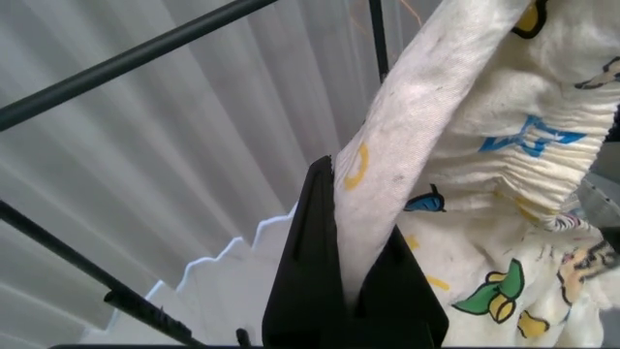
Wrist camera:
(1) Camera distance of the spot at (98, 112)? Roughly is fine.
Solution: Approximately 1.0 metres.
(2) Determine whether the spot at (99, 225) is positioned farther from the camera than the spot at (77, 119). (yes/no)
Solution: Yes.
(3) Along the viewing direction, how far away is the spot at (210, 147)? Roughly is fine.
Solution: Approximately 1.2 metres.
